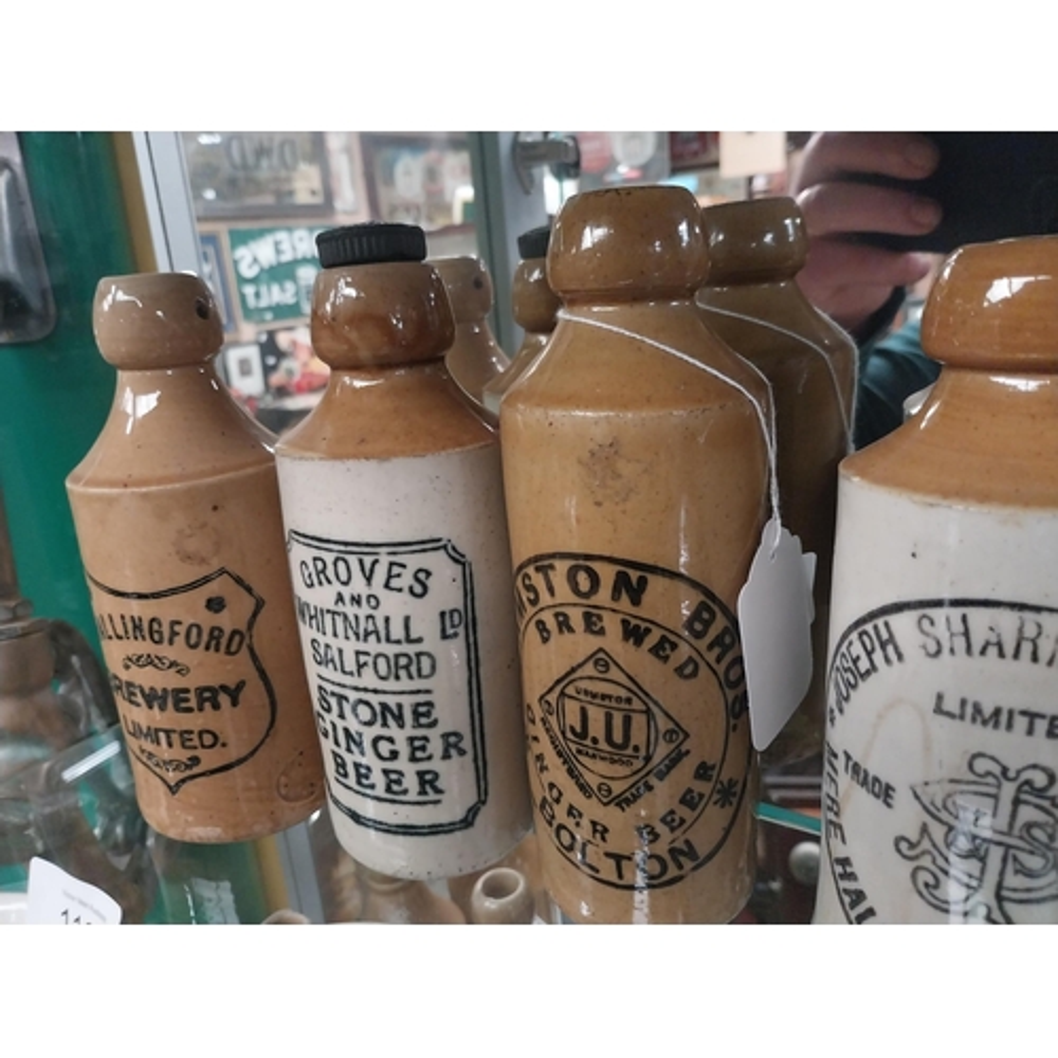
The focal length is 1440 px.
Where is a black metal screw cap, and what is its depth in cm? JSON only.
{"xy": [369, 244], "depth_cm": 36.9}
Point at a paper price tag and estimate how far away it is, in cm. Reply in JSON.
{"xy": [777, 631], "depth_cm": 36.2}
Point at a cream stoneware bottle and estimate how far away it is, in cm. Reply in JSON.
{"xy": [633, 568], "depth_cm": 34.4}
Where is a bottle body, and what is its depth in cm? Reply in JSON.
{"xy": [405, 574], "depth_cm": 37.3}
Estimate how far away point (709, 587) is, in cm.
34.8
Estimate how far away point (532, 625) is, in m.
0.37
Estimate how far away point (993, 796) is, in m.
0.32
